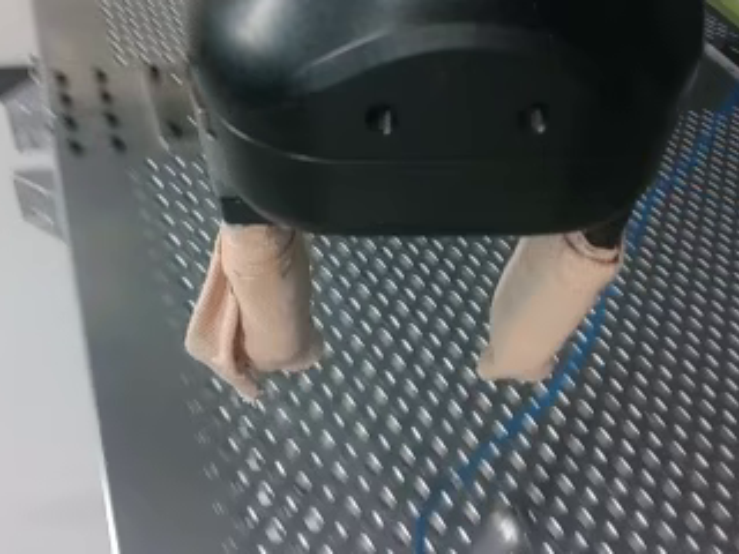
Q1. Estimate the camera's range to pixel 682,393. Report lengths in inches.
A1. Depth: 17.6 in.

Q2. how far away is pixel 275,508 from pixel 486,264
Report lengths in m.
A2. Straight line: 0.236 m.

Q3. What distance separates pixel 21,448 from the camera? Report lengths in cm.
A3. It's roughly 36.3 cm from the lens.

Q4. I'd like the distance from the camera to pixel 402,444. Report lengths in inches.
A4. The camera is 15.3 in from pixel 402,444.

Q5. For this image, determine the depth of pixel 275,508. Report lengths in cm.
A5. I'd estimate 35.2 cm.

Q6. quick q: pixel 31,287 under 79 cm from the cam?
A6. yes

